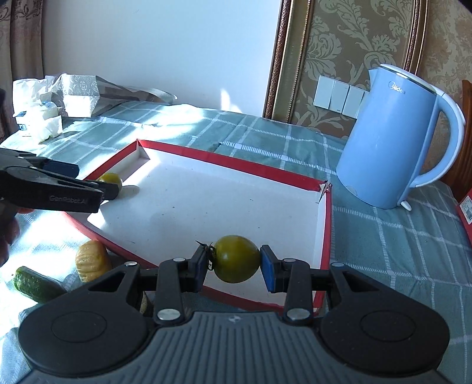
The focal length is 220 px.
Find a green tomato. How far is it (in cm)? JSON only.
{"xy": [236, 258], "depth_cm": 12.4}
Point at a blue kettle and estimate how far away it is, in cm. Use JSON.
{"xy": [387, 146], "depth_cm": 28.1}
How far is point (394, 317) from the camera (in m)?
0.04
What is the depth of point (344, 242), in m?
0.26
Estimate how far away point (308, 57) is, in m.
0.47
